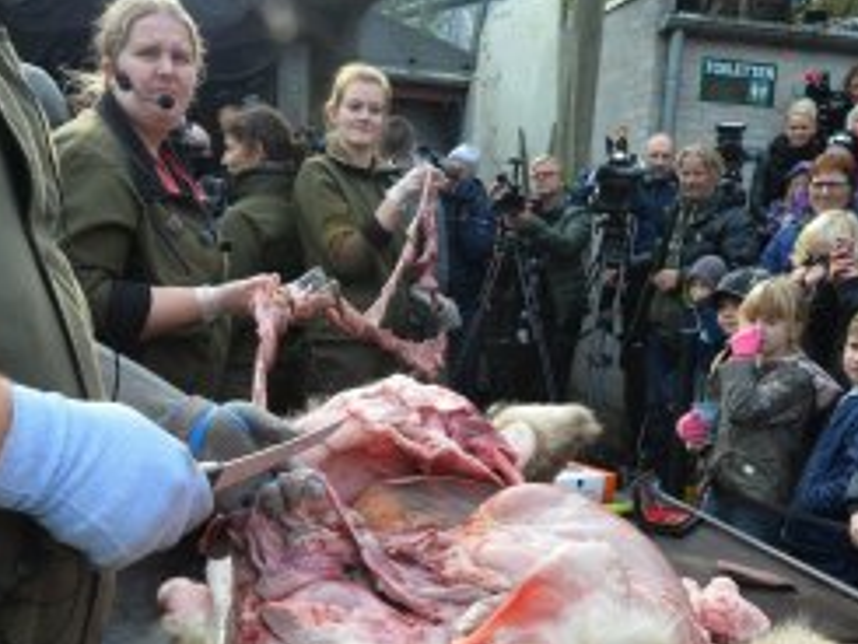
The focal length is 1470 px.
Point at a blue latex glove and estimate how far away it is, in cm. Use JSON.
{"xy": [96, 477], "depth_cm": 120.7}
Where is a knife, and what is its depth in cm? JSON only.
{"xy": [264, 460], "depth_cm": 168.4}
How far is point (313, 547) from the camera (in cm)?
203.2
